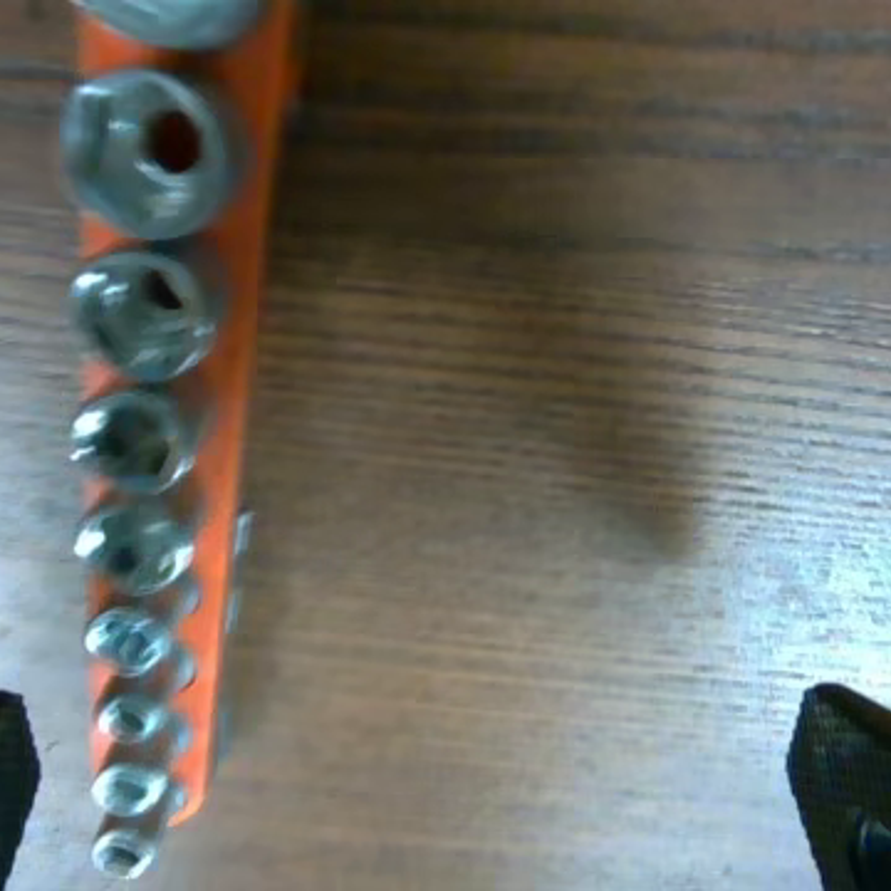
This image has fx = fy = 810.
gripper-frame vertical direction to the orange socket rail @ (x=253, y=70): up
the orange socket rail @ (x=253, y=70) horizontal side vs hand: left
